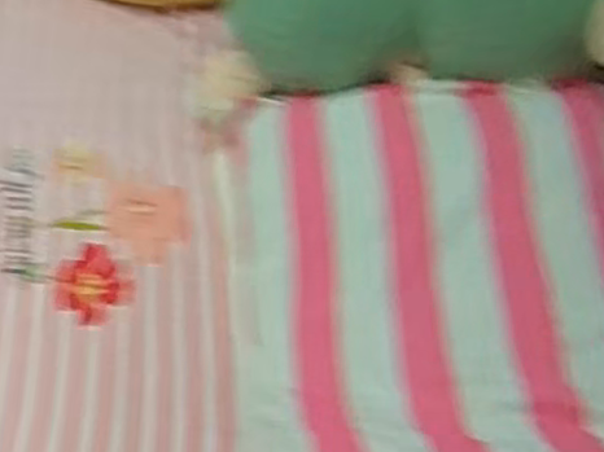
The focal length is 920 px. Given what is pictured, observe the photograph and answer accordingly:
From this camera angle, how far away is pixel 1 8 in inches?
51.05

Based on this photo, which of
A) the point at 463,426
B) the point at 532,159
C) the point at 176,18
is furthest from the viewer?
the point at 176,18

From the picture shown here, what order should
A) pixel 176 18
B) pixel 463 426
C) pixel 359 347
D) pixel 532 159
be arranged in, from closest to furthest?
1. pixel 463 426
2. pixel 359 347
3. pixel 532 159
4. pixel 176 18

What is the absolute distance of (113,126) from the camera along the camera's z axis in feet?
3.839

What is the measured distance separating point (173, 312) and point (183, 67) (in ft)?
1.241

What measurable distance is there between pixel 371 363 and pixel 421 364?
2.02 inches

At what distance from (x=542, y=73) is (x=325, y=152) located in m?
0.260

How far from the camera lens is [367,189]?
1.029 m

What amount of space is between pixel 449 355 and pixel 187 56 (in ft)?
1.901

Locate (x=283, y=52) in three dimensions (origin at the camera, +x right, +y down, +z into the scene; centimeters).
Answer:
(-2.5, -21.1, 113.4)

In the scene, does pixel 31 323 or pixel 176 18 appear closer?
pixel 31 323

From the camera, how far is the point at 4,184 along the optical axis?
111.1 cm

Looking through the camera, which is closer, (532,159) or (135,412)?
(135,412)

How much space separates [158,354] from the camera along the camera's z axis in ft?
3.287

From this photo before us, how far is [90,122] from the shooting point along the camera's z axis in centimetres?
117.6

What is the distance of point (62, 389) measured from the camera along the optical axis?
3.161ft

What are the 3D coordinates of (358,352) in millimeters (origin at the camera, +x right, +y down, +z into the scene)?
(56, 129, 949)

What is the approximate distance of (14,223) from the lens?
1077 millimetres

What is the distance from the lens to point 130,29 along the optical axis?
1.286 meters

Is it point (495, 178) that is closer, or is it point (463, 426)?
point (463, 426)

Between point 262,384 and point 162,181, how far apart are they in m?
0.295

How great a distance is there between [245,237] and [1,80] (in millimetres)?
437

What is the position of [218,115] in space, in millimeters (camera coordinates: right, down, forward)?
(-107, -140, 1174)
